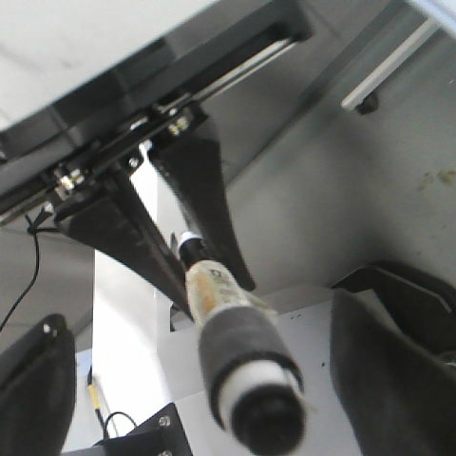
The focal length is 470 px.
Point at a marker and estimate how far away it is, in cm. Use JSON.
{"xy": [246, 360], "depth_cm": 10.3}
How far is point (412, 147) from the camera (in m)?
0.988
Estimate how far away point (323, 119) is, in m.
1.152
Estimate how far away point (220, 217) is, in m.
0.176
